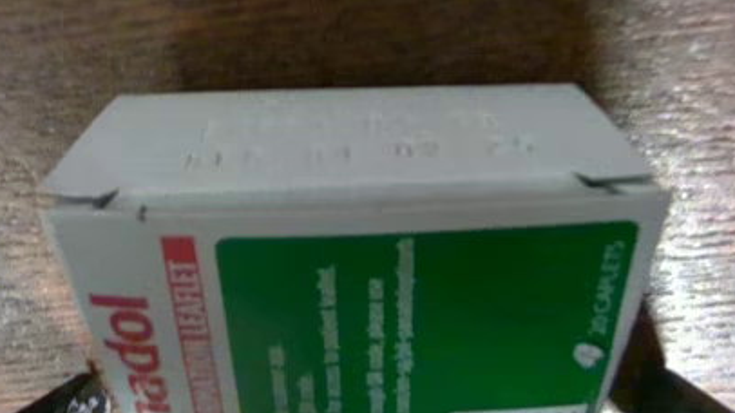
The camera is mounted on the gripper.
1. Work out how far pixel (x=585, y=76) is from the camera's viewpoint. I need it in centimetres.
6.8 cm.
2. What's the range from the camera to pixel (x=730, y=144) in centimetres?
7.3 cm.
3. How far off is pixel (x=116, y=37) from pixel (x=585, y=76) in centimetres?
5.3 cm.
4. Let me know the depth of pixel (x=84, y=62). I need it in centimetres.
6.5 cm.
5. does pixel (x=66, y=386) sit further than 10 cm away from the lens
No.
